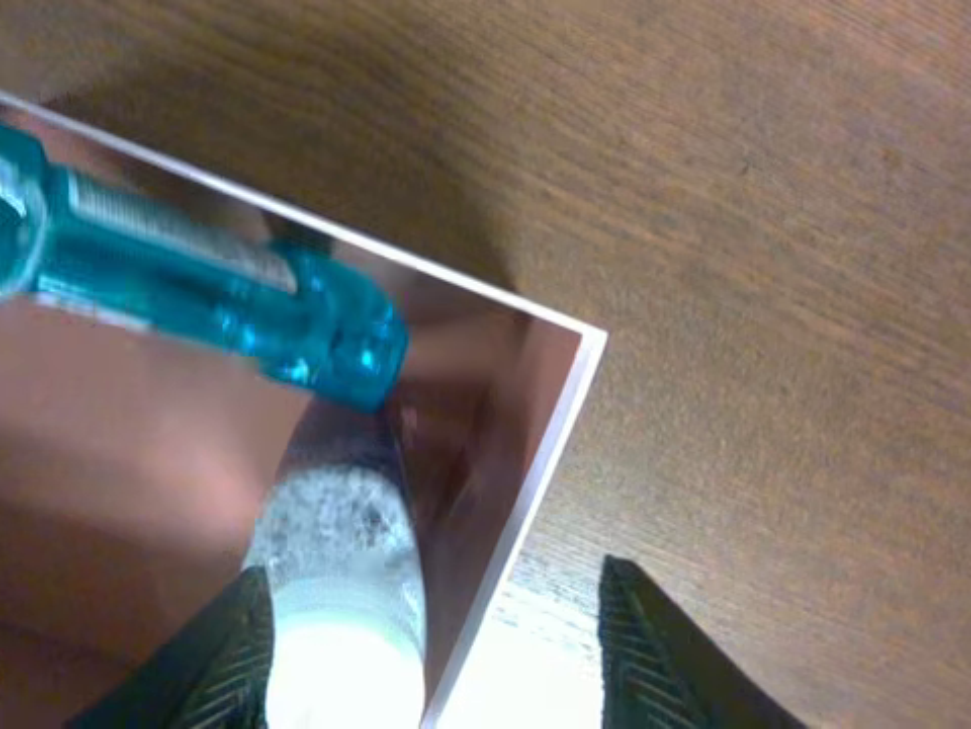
the soap box at 27,452 forward offset from fingertips along the tool axis (millimetres): 138
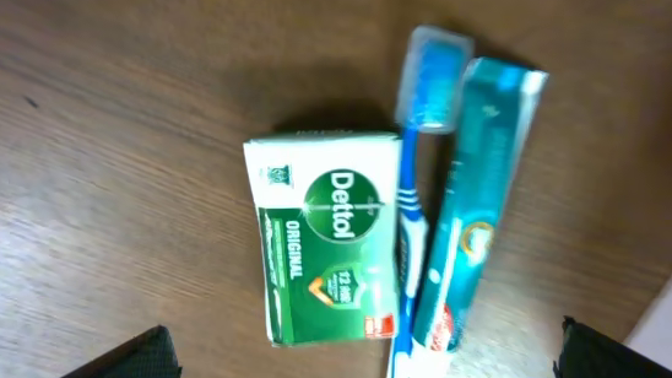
the green Dettol soap box at 323,174 forward offset from fingertips along the tool axis (millimetres): 65
